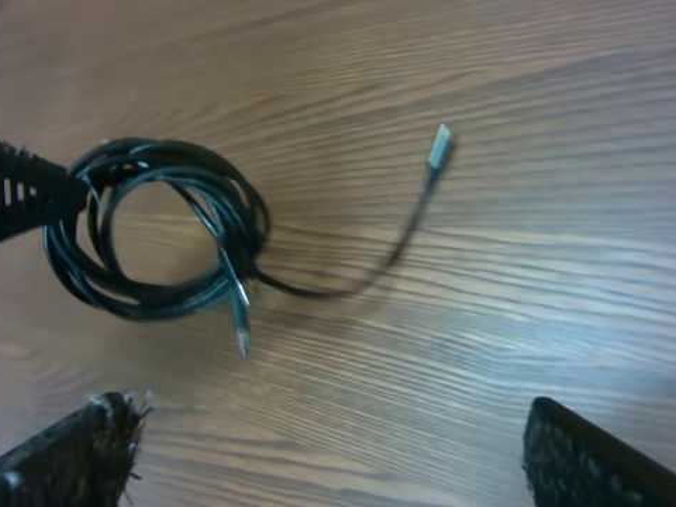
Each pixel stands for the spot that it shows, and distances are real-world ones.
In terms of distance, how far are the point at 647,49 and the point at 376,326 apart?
0.243 m

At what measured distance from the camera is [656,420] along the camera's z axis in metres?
0.234

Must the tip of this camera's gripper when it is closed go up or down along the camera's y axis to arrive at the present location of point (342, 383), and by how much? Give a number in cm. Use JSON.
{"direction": "down", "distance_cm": 5.7}

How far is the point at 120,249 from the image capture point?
0.474 meters

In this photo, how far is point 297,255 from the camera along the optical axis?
14.39 inches

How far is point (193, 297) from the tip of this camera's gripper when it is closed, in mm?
174

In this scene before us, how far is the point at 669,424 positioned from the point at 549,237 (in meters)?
0.115

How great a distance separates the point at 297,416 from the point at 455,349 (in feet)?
0.411

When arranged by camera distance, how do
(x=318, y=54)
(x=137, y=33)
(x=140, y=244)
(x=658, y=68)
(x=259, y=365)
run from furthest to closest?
(x=137, y=33) > (x=140, y=244) > (x=318, y=54) > (x=259, y=365) > (x=658, y=68)

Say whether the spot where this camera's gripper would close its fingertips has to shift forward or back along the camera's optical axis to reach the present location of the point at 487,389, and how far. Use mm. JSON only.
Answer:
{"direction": "forward", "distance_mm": 181}

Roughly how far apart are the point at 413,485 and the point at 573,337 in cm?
13.2

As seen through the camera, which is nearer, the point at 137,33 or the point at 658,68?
the point at 658,68

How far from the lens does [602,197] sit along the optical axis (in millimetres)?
270

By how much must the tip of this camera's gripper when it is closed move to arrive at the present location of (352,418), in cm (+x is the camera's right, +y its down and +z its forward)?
(1.1, 7.9, 21.7)

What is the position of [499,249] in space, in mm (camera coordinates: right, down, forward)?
(103, -2, 292)

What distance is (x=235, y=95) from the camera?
0.447m

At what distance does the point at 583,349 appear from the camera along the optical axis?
0.842 feet

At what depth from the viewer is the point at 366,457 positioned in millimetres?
301

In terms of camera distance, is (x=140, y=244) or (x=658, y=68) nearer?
(x=658, y=68)

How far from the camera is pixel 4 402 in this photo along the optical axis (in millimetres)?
509

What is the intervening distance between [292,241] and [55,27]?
59.9 cm

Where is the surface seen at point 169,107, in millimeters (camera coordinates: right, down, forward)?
(-183, -159, 494)

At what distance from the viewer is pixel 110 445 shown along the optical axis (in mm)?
84

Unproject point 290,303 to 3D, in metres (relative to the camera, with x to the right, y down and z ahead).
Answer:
(-0.037, 0.039, 0.358)

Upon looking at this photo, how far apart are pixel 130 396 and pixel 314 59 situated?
0.350m

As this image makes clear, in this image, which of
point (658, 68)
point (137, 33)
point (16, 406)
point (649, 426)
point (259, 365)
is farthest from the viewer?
point (137, 33)

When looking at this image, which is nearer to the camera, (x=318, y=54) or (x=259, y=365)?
(x=259, y=365)
